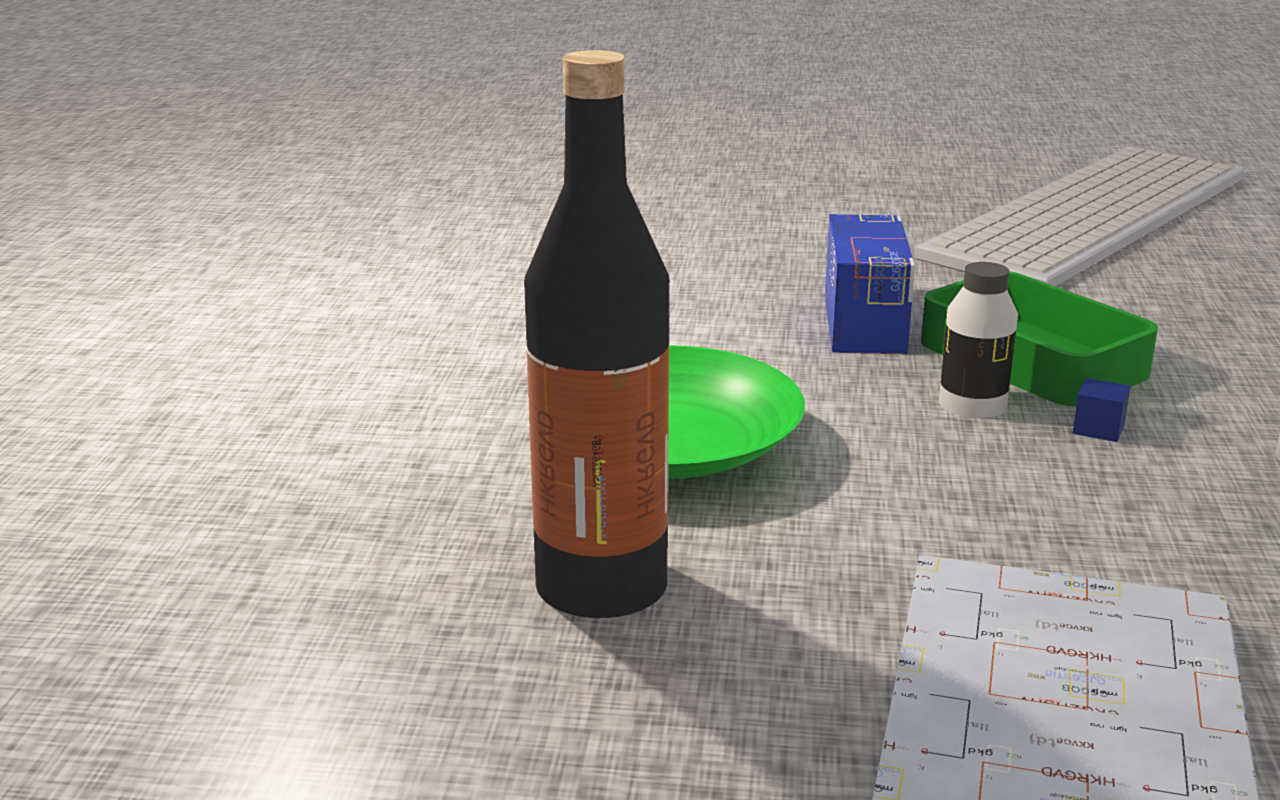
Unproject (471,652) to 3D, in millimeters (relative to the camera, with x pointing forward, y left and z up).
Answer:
(784, 90, -135)

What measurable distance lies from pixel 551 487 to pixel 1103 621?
302 mm

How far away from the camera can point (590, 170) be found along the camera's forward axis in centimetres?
72.6

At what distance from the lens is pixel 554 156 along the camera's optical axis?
1.633m

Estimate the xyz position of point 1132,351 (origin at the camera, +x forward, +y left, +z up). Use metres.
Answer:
(1.069, -0.358, 0.035)

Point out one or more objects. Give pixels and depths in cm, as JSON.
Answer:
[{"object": "cube", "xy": [1101, 409], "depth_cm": 99.9}, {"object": "bottle", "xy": [979, 344], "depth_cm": 101.4}]

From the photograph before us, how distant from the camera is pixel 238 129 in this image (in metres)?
1.738

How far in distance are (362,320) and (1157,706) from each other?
717 millimetres

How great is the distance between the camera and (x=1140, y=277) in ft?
4.230

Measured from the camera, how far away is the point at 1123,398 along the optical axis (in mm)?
996

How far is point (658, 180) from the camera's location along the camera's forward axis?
5.090 feet

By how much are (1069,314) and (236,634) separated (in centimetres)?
68.6

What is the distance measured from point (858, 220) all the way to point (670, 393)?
258mm

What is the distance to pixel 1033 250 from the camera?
130.3 cm

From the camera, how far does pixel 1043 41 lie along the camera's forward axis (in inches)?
85.67

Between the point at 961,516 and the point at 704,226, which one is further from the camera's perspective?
the point at 704,226

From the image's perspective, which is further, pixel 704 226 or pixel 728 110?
pixel 728 110

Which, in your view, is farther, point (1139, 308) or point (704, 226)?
point (704, 226)
